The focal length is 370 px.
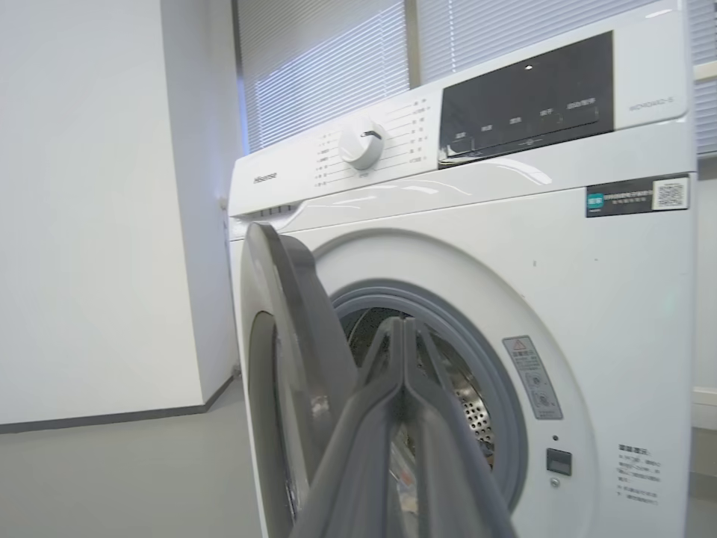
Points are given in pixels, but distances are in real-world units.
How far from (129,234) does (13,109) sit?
599 mm

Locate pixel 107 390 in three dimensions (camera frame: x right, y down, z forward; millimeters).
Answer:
(-1050, 509, 1605)

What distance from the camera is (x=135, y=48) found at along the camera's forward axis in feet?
4.64

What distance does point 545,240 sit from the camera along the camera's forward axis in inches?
11.01

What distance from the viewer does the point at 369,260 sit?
0.40 metres

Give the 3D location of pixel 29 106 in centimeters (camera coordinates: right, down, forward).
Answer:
(-122.7, -60.7, 141.0)

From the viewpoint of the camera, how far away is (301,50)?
143.9cm

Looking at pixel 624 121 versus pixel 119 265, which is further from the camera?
pixel 119 265

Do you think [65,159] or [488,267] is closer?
[488,267]

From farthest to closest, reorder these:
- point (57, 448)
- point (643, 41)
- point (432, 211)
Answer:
point (57, 448)
point (432, 211)
point (643, 41)

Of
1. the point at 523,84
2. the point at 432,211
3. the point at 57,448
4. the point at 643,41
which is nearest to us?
the point at 643,41

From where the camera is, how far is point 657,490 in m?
0.24

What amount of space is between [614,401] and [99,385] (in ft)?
6.20

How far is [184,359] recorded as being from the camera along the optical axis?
1603mm

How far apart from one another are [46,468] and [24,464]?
101 mm

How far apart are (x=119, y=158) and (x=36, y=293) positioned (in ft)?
2.05

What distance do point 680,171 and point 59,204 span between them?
1861 millimetres

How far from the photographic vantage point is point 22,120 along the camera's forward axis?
141.0cm

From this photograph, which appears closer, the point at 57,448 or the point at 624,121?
the point at 624,121

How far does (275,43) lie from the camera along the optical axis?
5.005 ft

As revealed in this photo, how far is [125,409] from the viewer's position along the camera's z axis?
5.343 ft

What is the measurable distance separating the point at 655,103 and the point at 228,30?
6.340 feet

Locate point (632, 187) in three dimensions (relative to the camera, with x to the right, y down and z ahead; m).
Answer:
(0.193, -0.058, 0.237)
